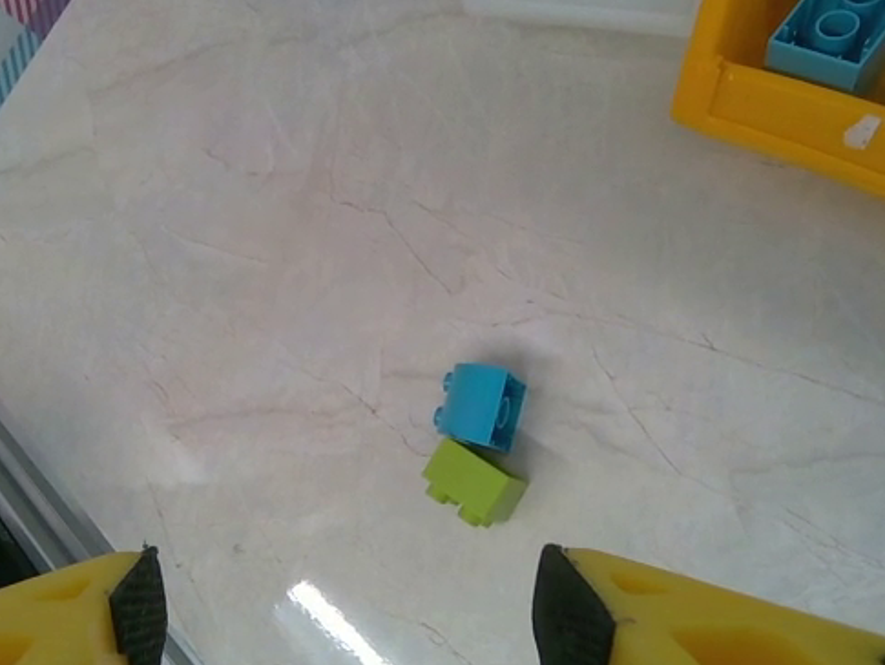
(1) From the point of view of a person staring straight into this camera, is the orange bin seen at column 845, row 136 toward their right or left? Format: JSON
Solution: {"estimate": "left"}
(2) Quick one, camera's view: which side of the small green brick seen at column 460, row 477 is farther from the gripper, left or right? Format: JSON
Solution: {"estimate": "right"}
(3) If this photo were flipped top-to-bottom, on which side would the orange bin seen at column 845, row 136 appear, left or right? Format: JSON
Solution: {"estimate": "right"}
